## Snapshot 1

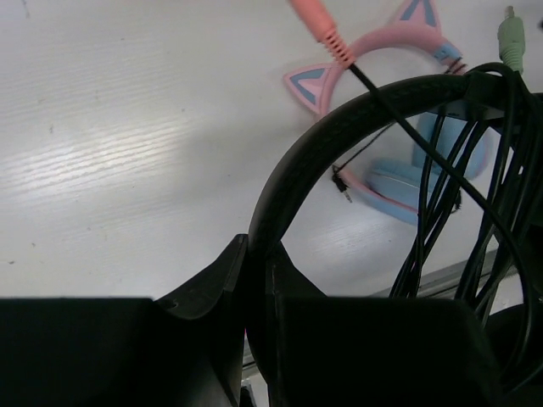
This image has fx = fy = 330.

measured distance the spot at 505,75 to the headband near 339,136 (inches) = 3
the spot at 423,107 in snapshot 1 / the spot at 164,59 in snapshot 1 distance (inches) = 11
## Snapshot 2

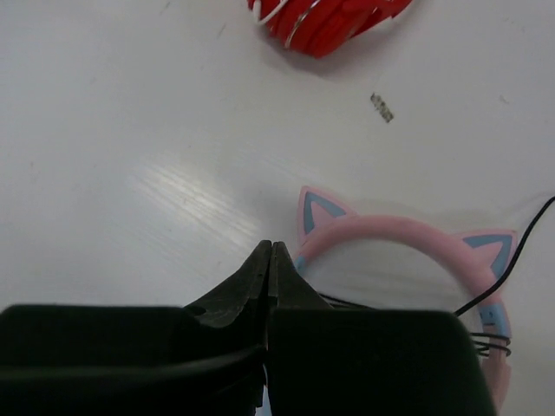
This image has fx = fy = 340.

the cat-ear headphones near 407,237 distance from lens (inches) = 11
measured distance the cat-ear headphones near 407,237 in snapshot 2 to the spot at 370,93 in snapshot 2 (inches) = 5
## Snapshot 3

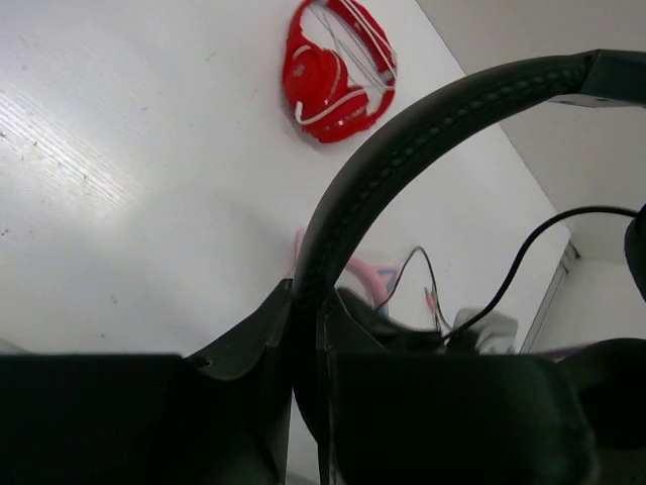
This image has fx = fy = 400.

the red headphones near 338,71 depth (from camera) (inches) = 19
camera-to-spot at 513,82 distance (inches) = 4
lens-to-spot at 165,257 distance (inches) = 18
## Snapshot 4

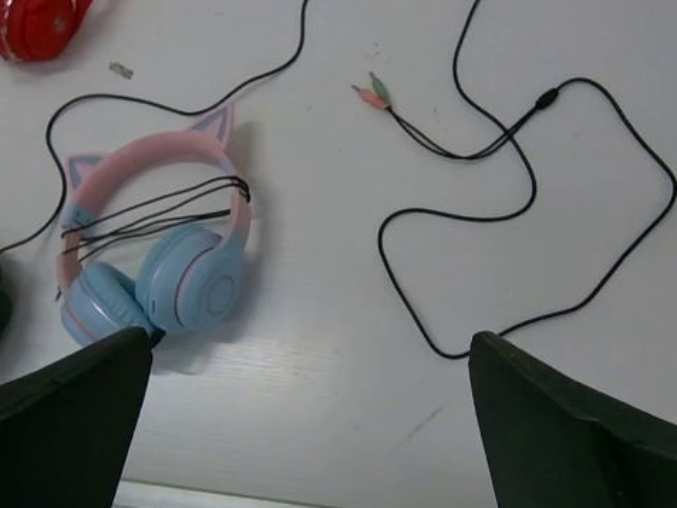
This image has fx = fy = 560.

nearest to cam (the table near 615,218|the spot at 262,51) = table near 615,218
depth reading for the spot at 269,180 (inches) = 20
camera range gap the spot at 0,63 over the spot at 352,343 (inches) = 5
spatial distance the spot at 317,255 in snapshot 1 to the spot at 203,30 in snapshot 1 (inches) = 10
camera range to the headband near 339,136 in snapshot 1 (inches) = 4
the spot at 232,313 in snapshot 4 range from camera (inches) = 19
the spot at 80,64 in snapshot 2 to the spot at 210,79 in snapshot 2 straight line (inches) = 5
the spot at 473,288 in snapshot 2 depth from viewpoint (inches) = 10
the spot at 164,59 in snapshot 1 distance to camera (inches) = 12
